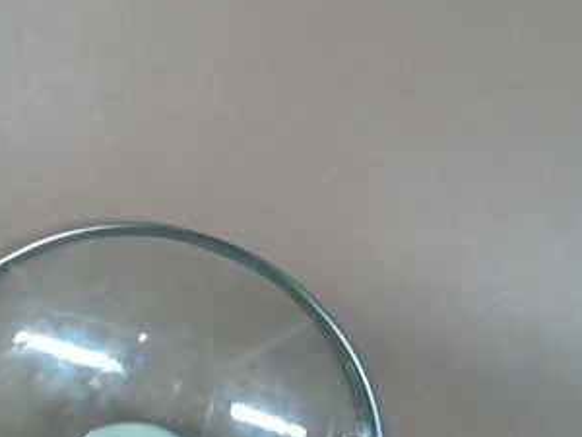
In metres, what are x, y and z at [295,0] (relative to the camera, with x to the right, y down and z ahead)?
(0.001, -0.100, 0.358)

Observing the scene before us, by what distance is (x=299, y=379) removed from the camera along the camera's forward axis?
1.195 ft

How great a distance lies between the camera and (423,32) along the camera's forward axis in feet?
1.210

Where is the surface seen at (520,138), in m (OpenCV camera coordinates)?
(0.106, -0.037, 0.378)

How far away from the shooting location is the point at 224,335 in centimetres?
35.7

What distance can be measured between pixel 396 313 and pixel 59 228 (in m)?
0.166

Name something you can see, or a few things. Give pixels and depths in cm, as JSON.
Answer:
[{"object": "lid", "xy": [129, 358], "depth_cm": 35.0}]

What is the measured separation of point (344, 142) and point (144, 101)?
0.313ft

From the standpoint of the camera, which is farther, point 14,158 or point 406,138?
point 406,138

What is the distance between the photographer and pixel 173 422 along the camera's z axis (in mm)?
355

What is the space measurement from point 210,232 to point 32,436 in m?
0.131

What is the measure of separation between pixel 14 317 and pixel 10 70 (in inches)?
4.55

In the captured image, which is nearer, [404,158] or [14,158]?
[14,158]

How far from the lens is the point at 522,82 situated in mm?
377

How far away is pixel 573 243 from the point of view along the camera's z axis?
0.384 meters

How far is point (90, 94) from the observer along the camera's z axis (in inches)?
13.54

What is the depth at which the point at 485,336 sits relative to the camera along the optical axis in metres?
0.379

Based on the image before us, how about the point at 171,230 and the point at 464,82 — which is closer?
the point at 171,230
